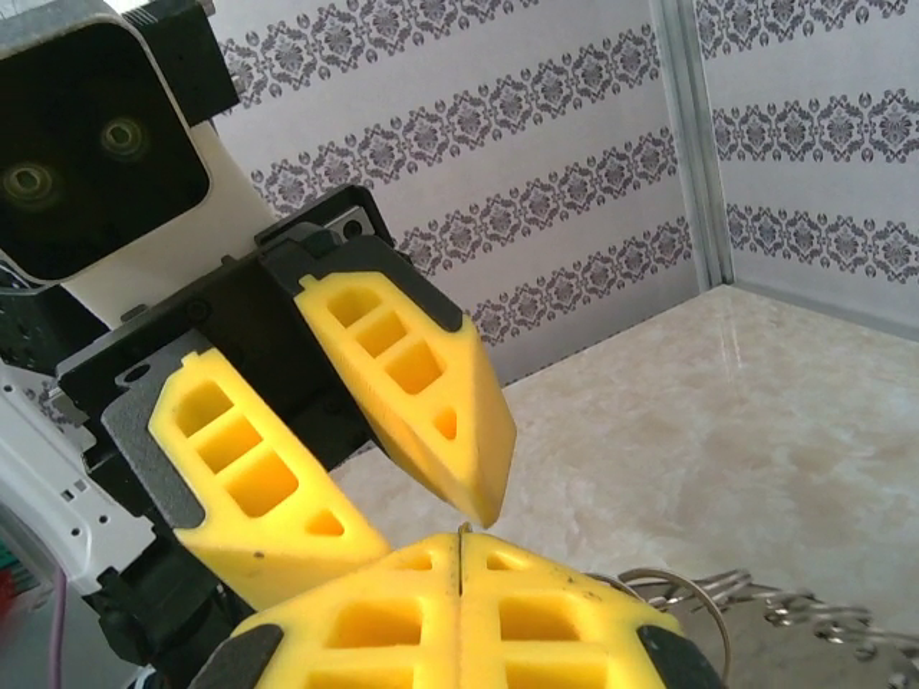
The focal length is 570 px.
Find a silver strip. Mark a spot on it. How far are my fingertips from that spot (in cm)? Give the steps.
Where the fingertips would meet: at (463, 563), depth ≈ 9.3 cm
Silver strip: at (684, 71), depth ≈ 75.5 cm
Forward = object depth - fingertip depth = 75.5 - 9.3 = 66.2 cm
Right of the fingertips ≈ 30.2 cm
Down from the fingertips ≈ -41.3 cm
Distance = √(forward² + right² + down²) = √(66.2² + 30.2² + (-41.3)²) = 83.7 cm
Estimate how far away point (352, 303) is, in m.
0.13
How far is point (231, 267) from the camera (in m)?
0.14
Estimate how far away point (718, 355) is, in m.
0.67
